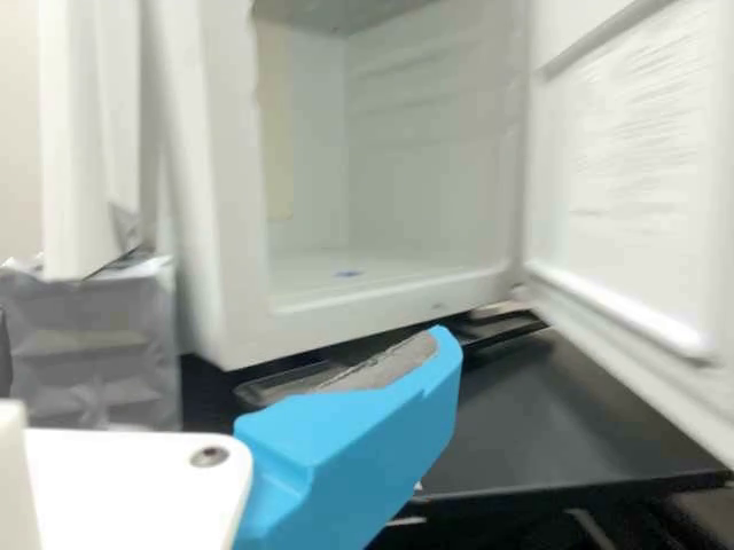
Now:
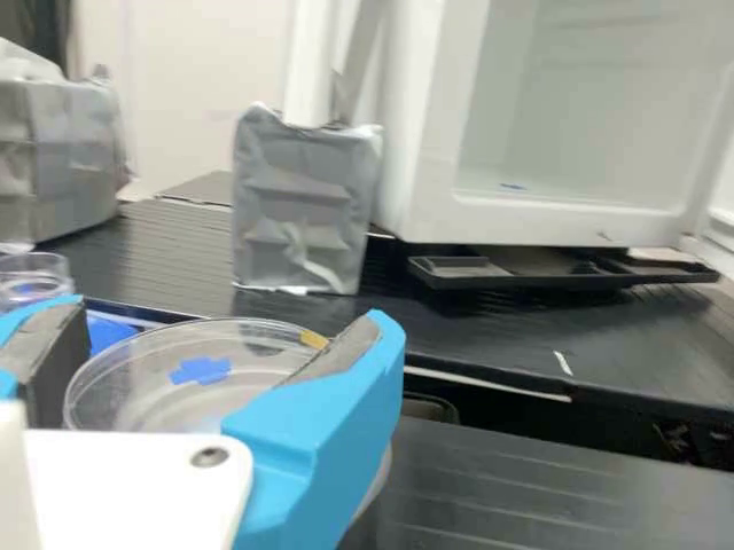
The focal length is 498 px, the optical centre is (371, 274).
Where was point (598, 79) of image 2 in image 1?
[408, 157]
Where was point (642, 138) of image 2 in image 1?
[457, 204]
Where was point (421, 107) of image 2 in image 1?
[211, 229]
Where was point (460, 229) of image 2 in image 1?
[289, 340]
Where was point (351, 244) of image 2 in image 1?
[163, 391]
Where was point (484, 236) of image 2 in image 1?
[318, 340]
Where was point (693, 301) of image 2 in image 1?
[538, 348]
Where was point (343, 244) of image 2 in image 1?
[152, 393]
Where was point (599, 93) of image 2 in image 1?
[412, 169]
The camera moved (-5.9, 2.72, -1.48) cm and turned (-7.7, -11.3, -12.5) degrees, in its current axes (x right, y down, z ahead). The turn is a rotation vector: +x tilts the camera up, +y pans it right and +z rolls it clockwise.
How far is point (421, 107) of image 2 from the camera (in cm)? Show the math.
Same point in image 1: (211, 229)
Lens distortion: small
With the camera's turn undone = (211, 229) rotated by (7.7, 11.3, 12.5) degrees = (331, 141)
Disparity in x = 331 − 421 = -90 px
Pixels from centre = 331 − 371 = -40 px
Depth = (focal length × move right − pixels from centre × move ahead) / disparity = (498 × (-5.9) − (-40) × (-1.48)) / (-90) = (-2938.2 − 59.2) / (-90) = -2997.4 / (-90) = 33.3 cm
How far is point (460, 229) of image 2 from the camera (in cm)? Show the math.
Same point in image 1: (289, 340)
Lens distortion: small
With the camera's turn undone = (289, 340) rotated by (7.7, 11.3, 12.5) degrees = (383, 264)
Disparity in x = 383 − 460 = -77 px
Pixels from centre = 383 − 371 = 12 px
Depth = (focal length × move right − pixels from centre × move ahead) / disparity = (498 × (-5.9) − 12 × (-1.48)) / (-77) = (-2938.2 − (-17.76)) / (-77) = -2920.44 / (-77) = 37.9 cm
